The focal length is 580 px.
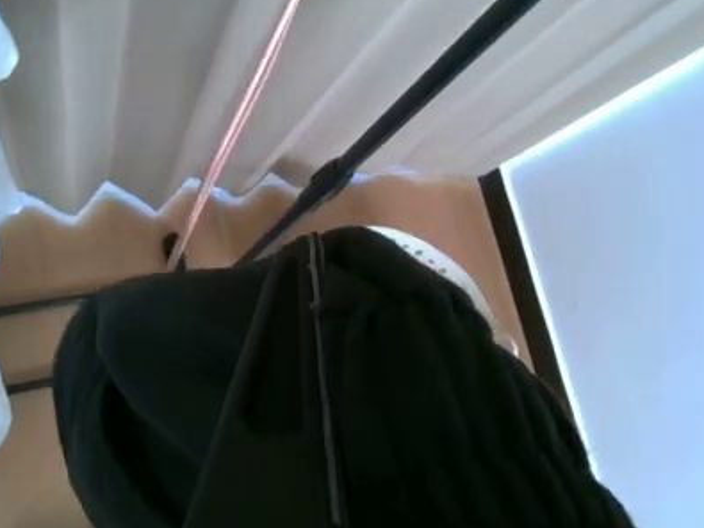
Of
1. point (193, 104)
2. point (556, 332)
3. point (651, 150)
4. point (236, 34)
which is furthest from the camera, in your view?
point (556, 332)

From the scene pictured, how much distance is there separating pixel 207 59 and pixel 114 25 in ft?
0.452

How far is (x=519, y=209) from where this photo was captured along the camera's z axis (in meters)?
1.756

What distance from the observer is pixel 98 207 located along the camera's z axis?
131.2cm

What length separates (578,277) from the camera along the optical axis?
160.5 centimetres

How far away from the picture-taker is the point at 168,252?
4.441ft

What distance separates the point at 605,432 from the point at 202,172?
122.4cm

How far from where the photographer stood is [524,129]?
1.525m

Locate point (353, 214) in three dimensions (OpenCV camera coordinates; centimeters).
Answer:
(0.2, -13.6, 162.9)

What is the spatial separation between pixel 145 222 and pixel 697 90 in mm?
1246

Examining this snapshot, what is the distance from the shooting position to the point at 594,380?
5.232 ft

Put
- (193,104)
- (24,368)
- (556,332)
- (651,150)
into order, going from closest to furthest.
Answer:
(193,104) → (24,368) → (651,150) → (556,332)

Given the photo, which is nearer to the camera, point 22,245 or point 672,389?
point 22,245

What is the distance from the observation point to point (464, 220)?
181.2cm

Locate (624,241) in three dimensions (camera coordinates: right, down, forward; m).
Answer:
(0.656, -0.054, 1.480)

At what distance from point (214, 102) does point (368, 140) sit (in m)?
0.473

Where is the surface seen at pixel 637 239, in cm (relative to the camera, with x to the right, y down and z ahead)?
(67.3, -5.7, 145.3)

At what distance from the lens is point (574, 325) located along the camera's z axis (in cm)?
163.1

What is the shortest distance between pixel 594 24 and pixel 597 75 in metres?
0.257

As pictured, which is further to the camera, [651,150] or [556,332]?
[556,332]

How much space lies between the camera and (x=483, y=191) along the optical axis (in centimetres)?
187.0

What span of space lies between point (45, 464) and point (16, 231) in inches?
19.86

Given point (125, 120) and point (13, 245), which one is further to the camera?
point (13, 245)
